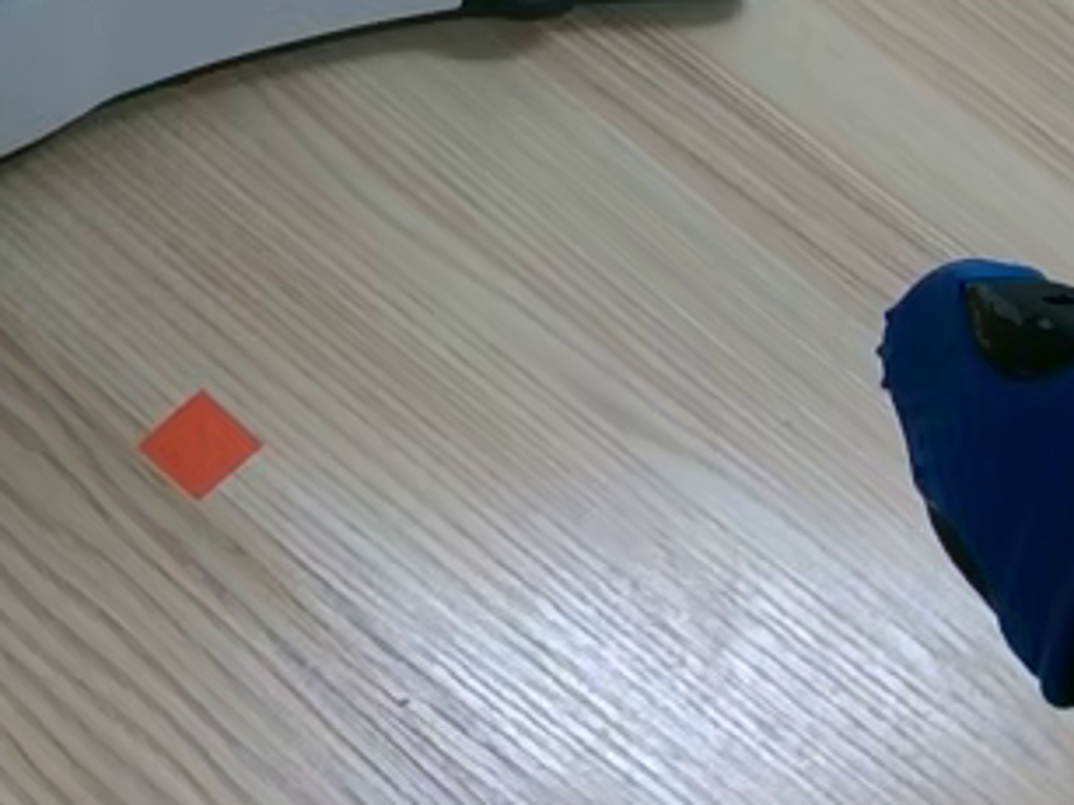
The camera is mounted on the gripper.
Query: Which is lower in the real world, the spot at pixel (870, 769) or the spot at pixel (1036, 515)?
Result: It's the spot at pixel (870, 769).
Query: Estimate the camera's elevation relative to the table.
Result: It's 0.286 meters up.
